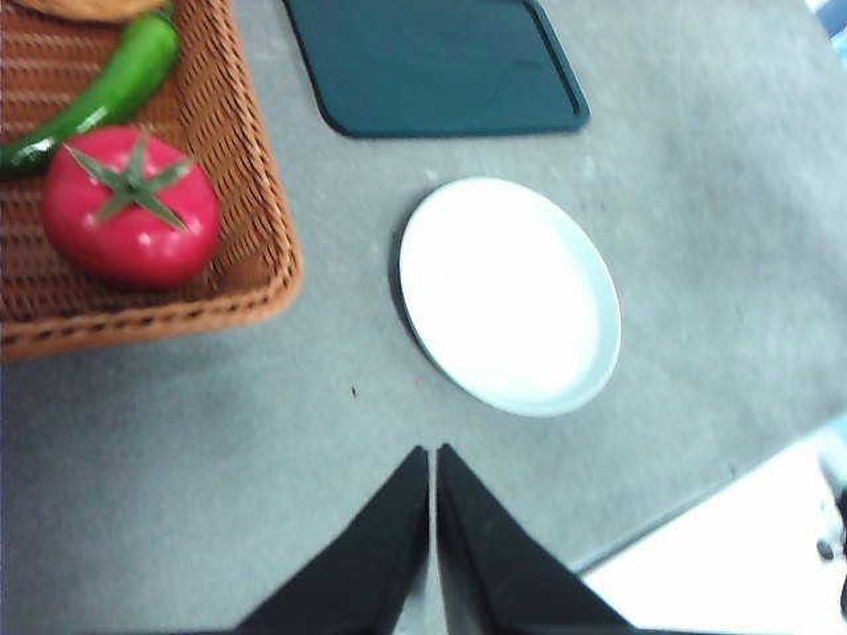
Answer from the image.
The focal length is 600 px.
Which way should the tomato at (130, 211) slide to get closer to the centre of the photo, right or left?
Right

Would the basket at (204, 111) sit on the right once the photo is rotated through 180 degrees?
Yes

